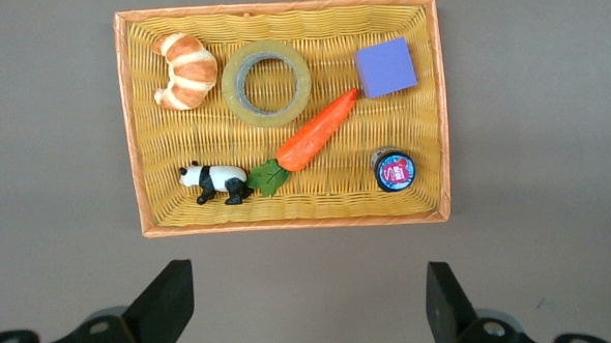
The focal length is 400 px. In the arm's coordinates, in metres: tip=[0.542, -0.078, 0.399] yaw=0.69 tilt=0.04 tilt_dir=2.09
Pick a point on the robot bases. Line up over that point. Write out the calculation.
Robot bases: pixel (168, 311)
Where the gripper would land: (326, 163)
Error right in the picture ≈ -0.043 m
Error up in the picture ≈ 0.007 m (measured parallel to the ground, though from here the point appears below the landing spot)
Picture right, in the arm's axes = (cos(yaw), sin(yaw)) = (cos(0.69), sin(0.69)) = (0.771, 0.637)
Picture up, in the arm's axes = (-sin(yaw), cos(yaw)) = (-0.637, 0.771)
Move = error right × picture right + error up × picture up = -0.043 × (0.771, 0.637) + 0.007 × (-0.637, 0.771) = (-0.038, -0.022) m
Target = tip + move = (0.542, -0.078) + (-0.038, -0.022) = (0.504, -0.100) m
Distance to move = √((-0.038)² + (-0.022)²) = 0.044 m
Lined up before the move (within 0.02 m)? 0.044 ≥ 0.02, so no
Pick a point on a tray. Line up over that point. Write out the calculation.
Tray: pixel (279, 4)
Where the gripper would land: (326, 163)
Error right in the picture ≈ -0.052 m
Error up in the picture ≈ 0.204 m
Picture right, in the arm's axes = (cos(yaw), sin(yaw)) = (cos(0.69), sin(0.69)) = (0.771, 0.637)
Picture up, in the arm's axes = (-sin(yaw), cos(yaw)) = (-0.637, 0.771)
Move = error right × picture right + error up × picture up = -0.052 × (0.771, 0.637) + 0.204 × (-0.637, 0.771) = (-0.170, 0.124) m
Target = tip + move = (0.542, -0.078) + (-0.170, 0.124) = (0.372, 0.046) m
Distance to move = √((-0.170)² + 0.124²) = 0.210 m
Lined up before the move (within 0.02 m)? 0.210 ≥ 0.02, so no
